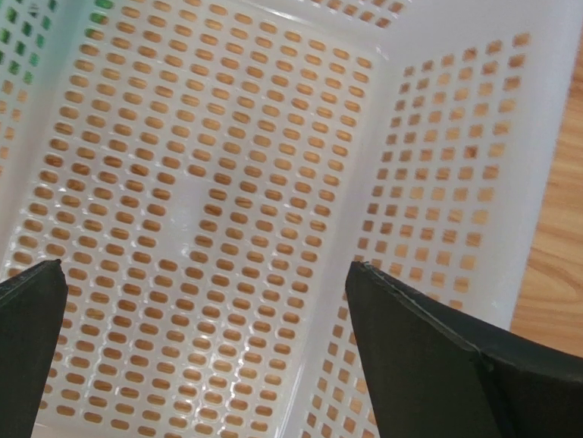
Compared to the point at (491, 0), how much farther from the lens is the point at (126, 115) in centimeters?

About 4.4 centimeters further away.

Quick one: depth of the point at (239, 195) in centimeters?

Looks like 28.0 centimeters.

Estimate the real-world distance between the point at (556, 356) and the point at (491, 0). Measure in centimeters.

Around 18.6 centimeters, point to point.

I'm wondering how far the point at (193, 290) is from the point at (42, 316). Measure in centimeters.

Best guess: 16.2 centimeters.

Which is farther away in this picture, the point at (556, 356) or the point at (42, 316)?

Farther: the point at (42, 316)

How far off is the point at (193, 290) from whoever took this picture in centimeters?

Maybe 27.9 centimeters.

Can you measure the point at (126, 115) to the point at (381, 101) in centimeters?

That's roughly 14.9 centimeters.

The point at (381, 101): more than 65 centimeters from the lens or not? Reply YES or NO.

NO.

